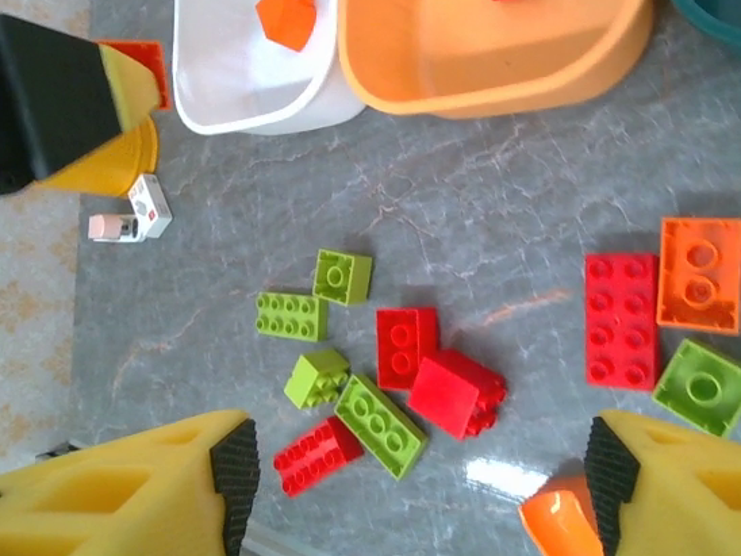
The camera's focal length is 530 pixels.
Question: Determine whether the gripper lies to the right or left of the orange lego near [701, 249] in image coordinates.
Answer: left

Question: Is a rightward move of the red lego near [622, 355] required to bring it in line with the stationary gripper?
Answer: no

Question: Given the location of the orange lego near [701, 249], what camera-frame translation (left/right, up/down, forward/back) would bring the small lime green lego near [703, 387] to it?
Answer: left 0.0 centimeters, up 6.0 centimeters, forward 0.3 centimeters

